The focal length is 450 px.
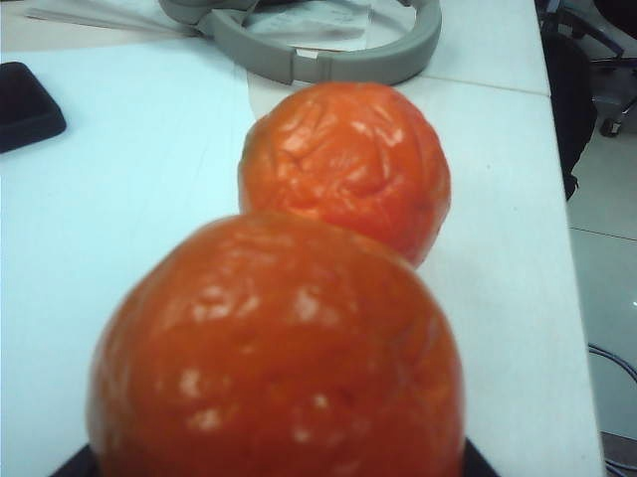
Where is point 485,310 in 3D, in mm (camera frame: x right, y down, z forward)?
(62, 28, 176)

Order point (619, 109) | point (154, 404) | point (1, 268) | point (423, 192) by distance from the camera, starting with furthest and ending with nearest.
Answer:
point (619, 109) > point (1, 268) > point (423, 192) > point (154, 404)

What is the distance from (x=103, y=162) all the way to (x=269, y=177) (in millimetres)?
137

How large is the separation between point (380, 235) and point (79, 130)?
19.9 cm

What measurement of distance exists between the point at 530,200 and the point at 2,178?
25.6 cm

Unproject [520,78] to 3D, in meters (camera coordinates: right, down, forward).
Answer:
(0.130, -0.110, 0.307)

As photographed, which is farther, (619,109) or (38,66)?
(619,109)

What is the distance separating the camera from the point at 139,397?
63 mm

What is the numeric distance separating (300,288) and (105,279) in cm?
13.8

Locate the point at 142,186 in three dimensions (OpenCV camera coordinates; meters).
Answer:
(-0.088, -0.026, 0.218)

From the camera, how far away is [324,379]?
0.063 m

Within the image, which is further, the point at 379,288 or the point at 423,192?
the point at 423,192

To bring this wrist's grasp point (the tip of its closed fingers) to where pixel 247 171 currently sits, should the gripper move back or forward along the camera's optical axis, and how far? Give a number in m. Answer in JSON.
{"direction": "forward", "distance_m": 0.048}

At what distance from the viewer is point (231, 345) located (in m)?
0.062

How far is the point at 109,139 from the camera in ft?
0.796

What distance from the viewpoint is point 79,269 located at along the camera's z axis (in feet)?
0.596

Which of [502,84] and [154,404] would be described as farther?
[502,84]

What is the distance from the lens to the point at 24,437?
0.136 m

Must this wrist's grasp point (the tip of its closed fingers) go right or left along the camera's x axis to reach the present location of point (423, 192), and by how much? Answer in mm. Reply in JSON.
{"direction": "right", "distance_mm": 38}

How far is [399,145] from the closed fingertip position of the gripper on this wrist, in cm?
8.0

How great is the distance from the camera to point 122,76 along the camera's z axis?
0.291m

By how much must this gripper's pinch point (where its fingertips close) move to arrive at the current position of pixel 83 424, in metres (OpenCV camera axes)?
(-0.066, 0.019, 0.045)

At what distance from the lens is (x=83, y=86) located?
0.279 m

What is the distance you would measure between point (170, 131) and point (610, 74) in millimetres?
1683

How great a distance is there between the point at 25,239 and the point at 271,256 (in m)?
0.167

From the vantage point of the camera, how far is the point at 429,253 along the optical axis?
0.195 metres

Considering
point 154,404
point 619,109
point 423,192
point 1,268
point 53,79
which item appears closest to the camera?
point 154,404
